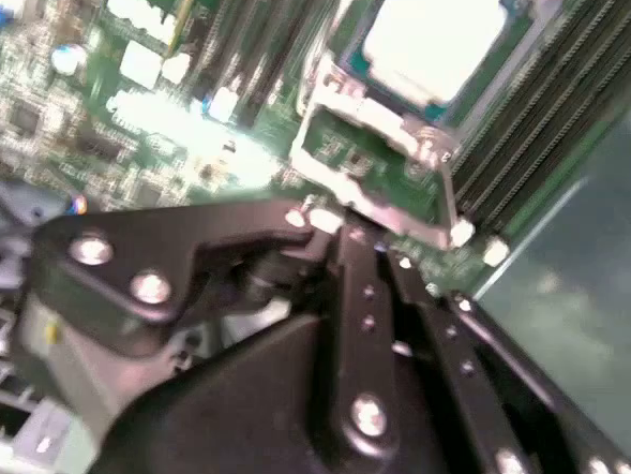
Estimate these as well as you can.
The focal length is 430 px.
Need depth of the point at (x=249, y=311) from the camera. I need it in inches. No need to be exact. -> 4
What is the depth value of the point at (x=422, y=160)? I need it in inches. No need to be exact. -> 7
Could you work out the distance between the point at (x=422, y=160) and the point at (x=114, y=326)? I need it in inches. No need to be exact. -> 6
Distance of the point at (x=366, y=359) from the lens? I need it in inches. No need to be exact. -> 3
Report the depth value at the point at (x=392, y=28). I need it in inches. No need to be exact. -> 6
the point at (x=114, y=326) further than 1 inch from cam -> yes
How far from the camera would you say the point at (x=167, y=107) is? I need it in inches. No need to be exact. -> 7
